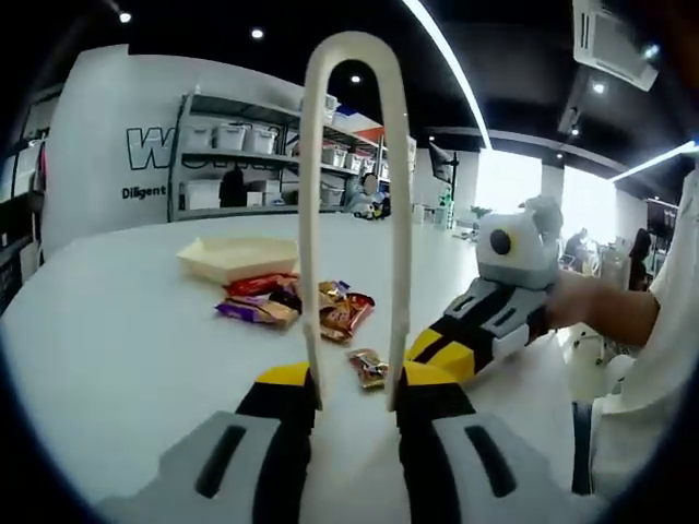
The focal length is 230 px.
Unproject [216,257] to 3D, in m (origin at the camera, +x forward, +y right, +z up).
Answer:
(0.351, -0.238, 0.010)

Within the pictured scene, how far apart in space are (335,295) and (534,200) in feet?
0.759

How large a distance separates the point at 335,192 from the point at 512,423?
3244mm

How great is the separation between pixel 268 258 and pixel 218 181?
2.072 m

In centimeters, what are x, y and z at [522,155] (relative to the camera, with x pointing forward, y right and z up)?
(375.0, 380.9, 242.2)

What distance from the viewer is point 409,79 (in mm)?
2657

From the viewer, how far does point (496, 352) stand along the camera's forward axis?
0.128 meters

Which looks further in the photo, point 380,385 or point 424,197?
point 424,197

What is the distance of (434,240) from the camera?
0.834 m

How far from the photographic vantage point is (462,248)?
0.744m

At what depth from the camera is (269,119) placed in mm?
2293

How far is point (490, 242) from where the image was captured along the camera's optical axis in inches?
6.80

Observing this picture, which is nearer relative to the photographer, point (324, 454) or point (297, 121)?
point (324, 454)

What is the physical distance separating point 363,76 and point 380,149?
1.264m

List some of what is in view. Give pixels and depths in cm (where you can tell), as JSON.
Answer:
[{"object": "white table", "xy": [120, 349]}, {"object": "cream tray", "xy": [238, 258], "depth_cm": 36.8}]

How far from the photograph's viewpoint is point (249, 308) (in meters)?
0.198

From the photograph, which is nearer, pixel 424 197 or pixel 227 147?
pixel 227 147

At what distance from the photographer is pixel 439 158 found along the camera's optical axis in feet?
6.446
